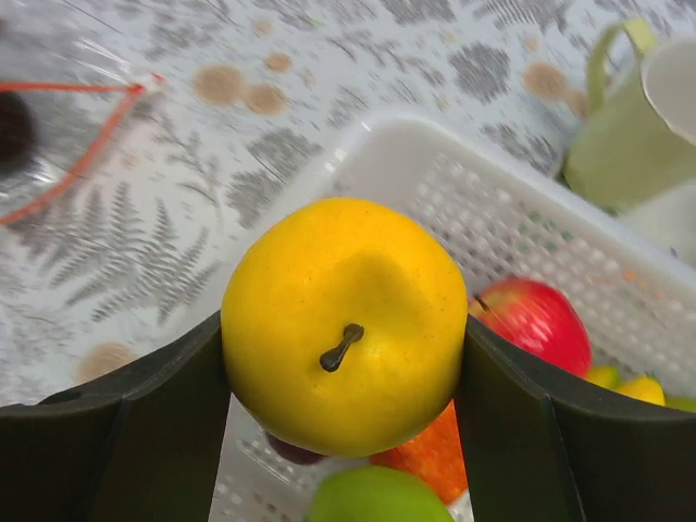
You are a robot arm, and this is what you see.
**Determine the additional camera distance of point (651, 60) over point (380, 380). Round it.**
14 centimeters

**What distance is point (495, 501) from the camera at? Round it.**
10 centimeters

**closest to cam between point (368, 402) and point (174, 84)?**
point (368, 402)

